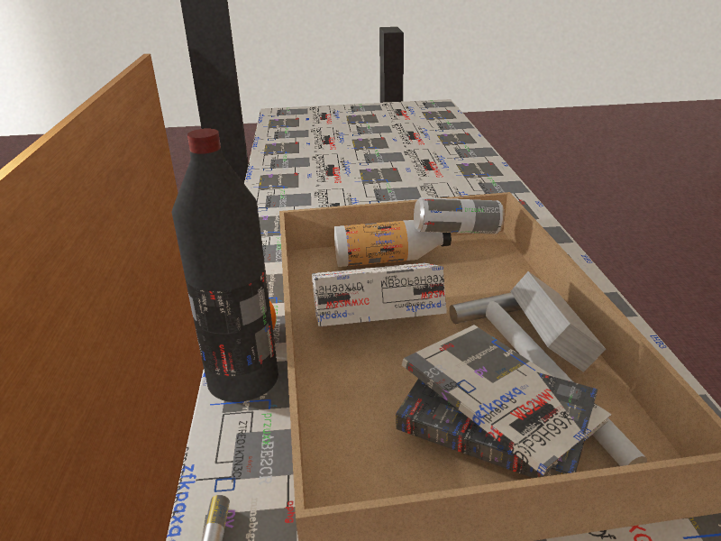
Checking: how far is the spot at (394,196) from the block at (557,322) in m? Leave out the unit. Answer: 0.593
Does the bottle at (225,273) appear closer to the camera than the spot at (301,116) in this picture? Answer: Yes.
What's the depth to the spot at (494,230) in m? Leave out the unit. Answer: 0.925
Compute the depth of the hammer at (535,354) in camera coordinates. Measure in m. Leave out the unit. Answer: 0.719
